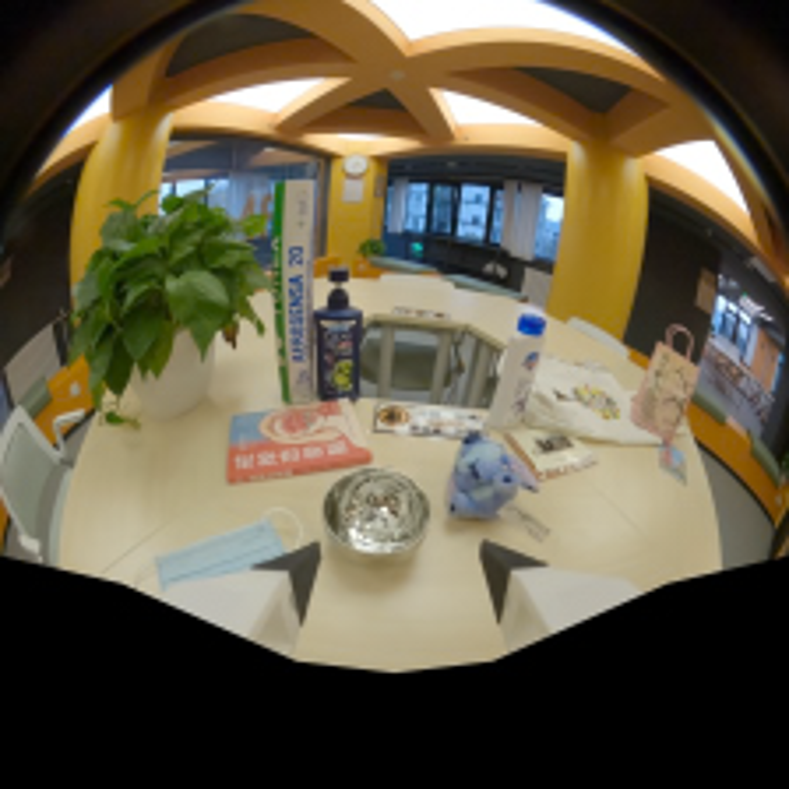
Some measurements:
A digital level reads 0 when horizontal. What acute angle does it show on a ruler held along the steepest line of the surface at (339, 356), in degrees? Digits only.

90

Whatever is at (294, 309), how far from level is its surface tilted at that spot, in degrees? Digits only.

89

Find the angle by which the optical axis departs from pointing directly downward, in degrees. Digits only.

58

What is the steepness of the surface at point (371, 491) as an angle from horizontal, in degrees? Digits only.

53

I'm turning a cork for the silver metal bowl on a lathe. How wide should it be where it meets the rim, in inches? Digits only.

3.9

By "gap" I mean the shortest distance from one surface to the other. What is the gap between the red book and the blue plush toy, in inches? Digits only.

4.5

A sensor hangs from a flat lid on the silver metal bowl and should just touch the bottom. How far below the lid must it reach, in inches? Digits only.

1.9

